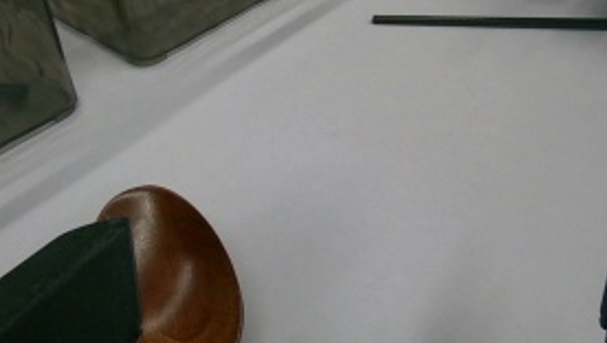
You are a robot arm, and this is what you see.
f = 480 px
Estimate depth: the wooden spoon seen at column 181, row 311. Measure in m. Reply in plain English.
The z-distance from the camera to the wooden spoon seen at column 181, row 311 is 0.137 meters.
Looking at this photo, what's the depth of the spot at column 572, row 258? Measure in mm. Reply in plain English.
The distance from the camera to the spot at column 572, row 258 is 169 millimeters.
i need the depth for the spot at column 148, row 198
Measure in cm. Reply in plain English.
Relative to the camera, the spot at column 148, row 198 sits at a depth of 14.9 centimeters.
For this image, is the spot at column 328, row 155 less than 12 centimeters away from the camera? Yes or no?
no
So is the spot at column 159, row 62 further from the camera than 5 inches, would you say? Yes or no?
yes
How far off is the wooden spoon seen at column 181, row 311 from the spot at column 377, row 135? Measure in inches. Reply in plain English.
The estimated distance from the wooden spoon seen at column 181, row 311 to the spot at column 377, row 135 is 4.4 inches.
